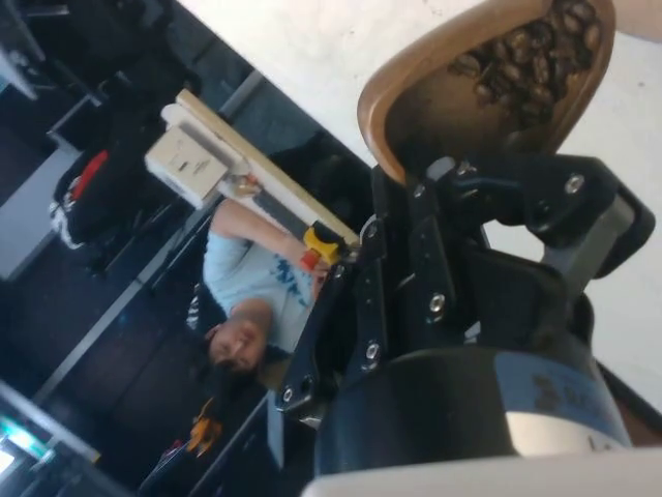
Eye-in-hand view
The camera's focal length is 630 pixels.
nearer of point (93, 203) and the person near (248, 300): person near (248, 300)
point (359, 220) camera distance (feet): 5.3
farther item, point (251, 278) vs point (186, 228): point (186, 228)
point (34, 115) depth estimate (feet): 13.3
